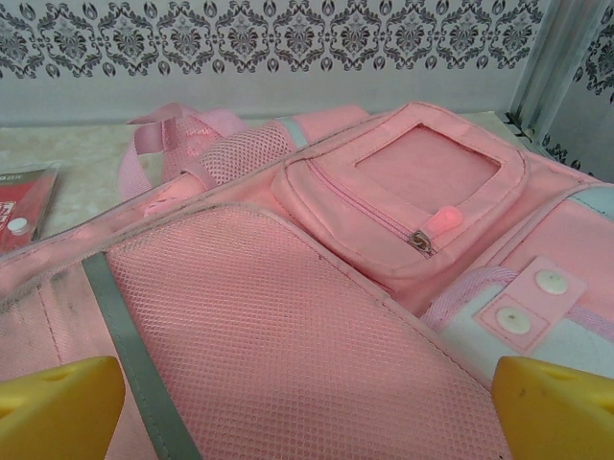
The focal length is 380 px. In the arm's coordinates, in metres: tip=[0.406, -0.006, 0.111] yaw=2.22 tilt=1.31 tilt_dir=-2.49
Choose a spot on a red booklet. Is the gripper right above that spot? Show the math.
Red booklet: pixel (19, 211)
Spot straight below the gripper: (311, 450)
Offset right in the image ≈ -0.219 m
Offset up in the image ≈ 0.179 m
Image right, in the arm's axes = (cos(yaw), sin(yaw)) = (cos(2.22), sin(2.22)) = (-0.605, 0.797)
Image up, in the arm's axes = (-sin(yaw), cos(yaw)) = (-0.797, -0.605)
Move = offset right × image right + offset up × image up = -0.219 × (-0.605, 0.797) + 0.179 × (-0.797, -0.605) = (-0.010, -0.283) m
Target = tip + move = (0.406, -0.006) + (-0.010, -0.283) = (0.396, -0.289) m
Distance to move = √((-0.010)² + (-0.283)²) = 0.283 m
Lined up (within 0.02 m)? 0.283 ≥ 0.02, so no
